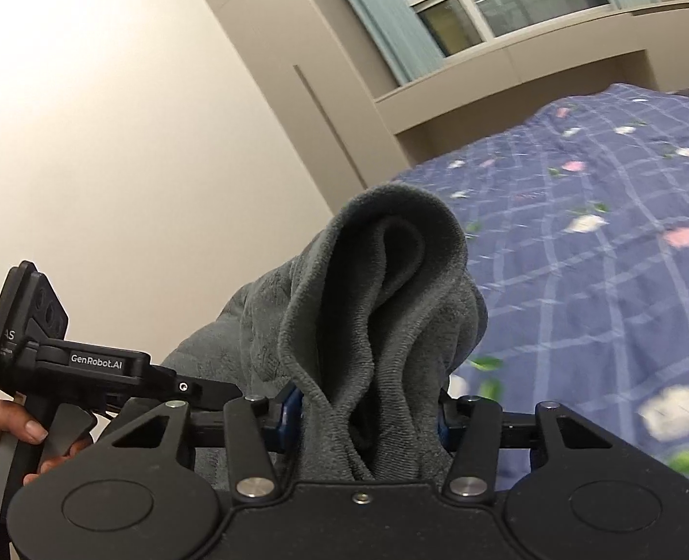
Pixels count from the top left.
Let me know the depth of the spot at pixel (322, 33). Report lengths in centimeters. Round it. 150 centimeters or so.
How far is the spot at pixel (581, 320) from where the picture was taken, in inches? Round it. The spot at pixel (581, 320) sits about 10 inches away.
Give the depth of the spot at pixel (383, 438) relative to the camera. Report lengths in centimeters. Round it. 10 centimeters.
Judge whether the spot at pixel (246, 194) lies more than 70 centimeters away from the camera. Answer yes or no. yes
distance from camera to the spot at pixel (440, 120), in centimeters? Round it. About 170 centimeters from the camera.
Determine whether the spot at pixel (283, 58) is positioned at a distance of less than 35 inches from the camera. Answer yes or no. no
